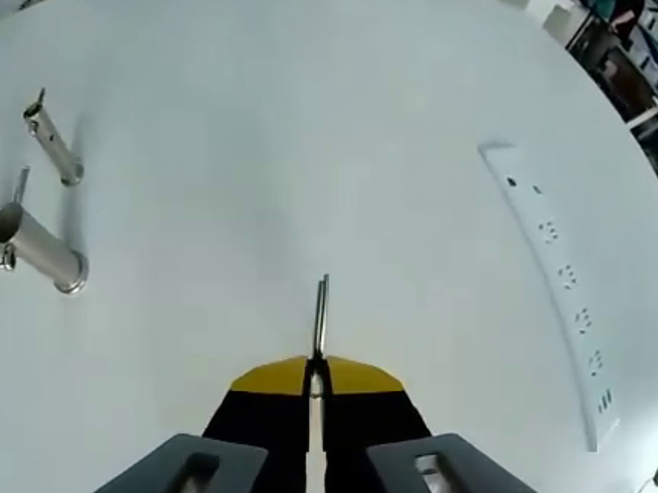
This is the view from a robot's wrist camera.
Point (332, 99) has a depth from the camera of 9.2 inches.
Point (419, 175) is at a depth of 8.7 inches.
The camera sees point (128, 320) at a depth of 5.6 inches.
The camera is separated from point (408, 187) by 8.4 inches.
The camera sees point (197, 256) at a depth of 6.4 inches.
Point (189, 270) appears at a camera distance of 6.3 inches.
